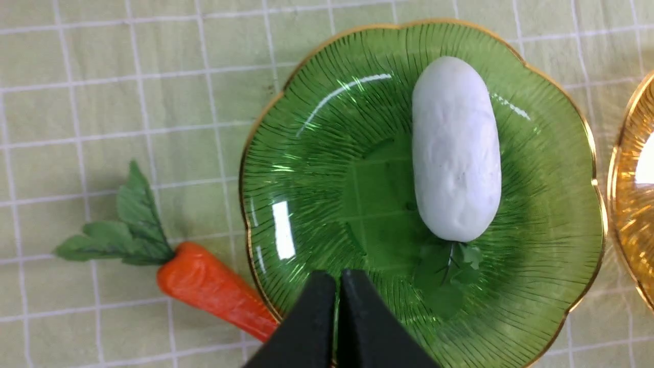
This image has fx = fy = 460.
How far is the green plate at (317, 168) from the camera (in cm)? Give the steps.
Actual size ≈ 24.7 cm
Edges: (249, 137), (604, 238)
Apparent size = √((604 − 249)² + (238 − 137)²) = 369 px
Distance = focal length × actual size / apparent size = 460 × 24.7 / 369 = 30.8 cm
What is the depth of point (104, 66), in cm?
33.1
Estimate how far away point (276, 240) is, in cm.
31.3
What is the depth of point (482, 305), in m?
0.337
